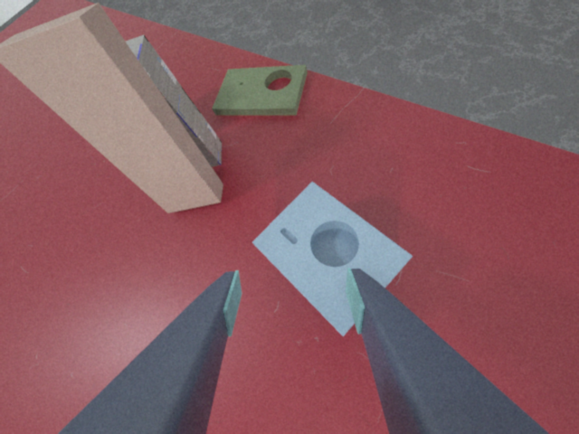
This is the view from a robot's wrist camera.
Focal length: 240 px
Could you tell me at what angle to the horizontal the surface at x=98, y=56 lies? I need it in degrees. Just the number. 78
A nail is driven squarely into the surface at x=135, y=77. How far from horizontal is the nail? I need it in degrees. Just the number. 0
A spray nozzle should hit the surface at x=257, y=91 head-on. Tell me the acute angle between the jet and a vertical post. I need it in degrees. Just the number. 0
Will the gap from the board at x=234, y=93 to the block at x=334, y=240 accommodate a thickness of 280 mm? nope
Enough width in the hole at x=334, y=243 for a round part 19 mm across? yep
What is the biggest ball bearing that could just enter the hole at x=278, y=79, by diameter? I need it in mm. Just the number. 38
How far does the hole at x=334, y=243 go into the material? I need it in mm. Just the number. 18
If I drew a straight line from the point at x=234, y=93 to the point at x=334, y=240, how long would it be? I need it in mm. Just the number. 263
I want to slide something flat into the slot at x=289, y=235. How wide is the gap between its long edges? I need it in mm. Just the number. 6
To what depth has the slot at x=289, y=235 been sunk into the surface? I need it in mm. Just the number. 3
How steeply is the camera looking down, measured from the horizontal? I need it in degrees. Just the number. 64
